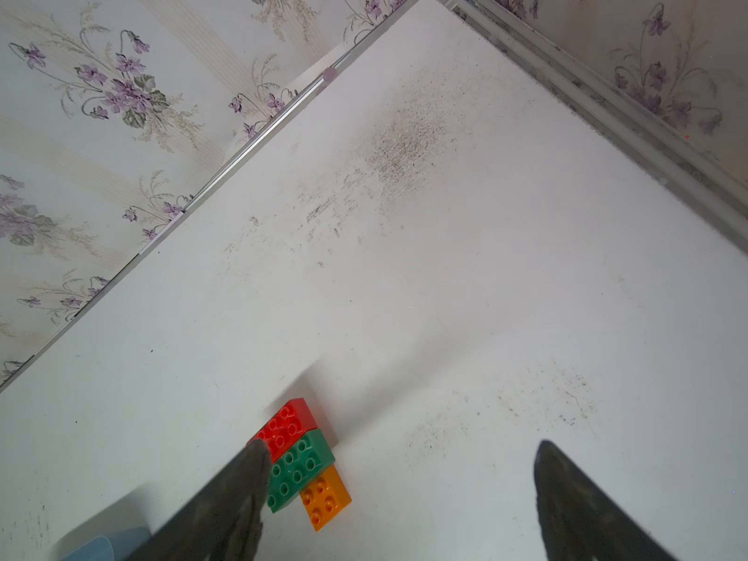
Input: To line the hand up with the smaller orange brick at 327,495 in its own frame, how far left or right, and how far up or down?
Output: 6.1 cm to the left and 19.7 cm down
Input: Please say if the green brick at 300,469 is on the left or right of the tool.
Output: left
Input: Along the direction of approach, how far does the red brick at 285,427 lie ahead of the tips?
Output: about 13.8 cm
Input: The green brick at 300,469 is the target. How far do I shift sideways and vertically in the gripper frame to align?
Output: 8.2 cm to the left and 17.3 cm down
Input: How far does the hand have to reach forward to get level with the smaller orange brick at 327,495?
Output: about 10.6 cm
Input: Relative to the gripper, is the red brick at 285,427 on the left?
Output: yes
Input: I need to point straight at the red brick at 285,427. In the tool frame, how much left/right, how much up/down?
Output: 10.1 cm to the left and 15.6 cm down
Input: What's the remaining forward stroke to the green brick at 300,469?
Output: about 11.2 cm
